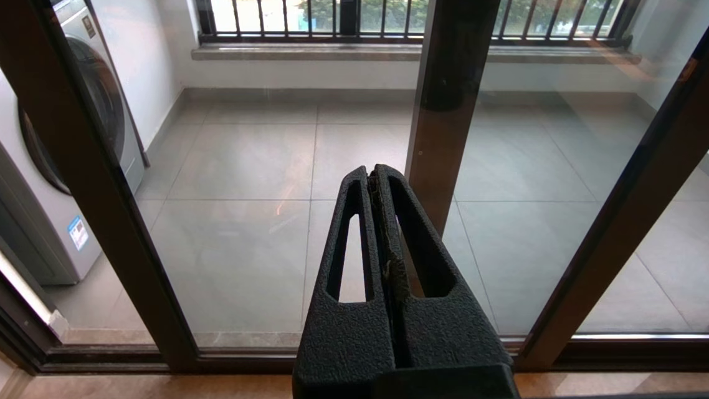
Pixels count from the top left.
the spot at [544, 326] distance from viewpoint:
84.1 centimeters
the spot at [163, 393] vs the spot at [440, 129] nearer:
The spot at [440, 129]
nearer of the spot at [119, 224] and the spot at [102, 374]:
The spot at [119, 224]
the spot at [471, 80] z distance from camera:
51.0 centimeters
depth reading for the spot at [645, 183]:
55.3 centimeters
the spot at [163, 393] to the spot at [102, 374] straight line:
21.0 centimeters
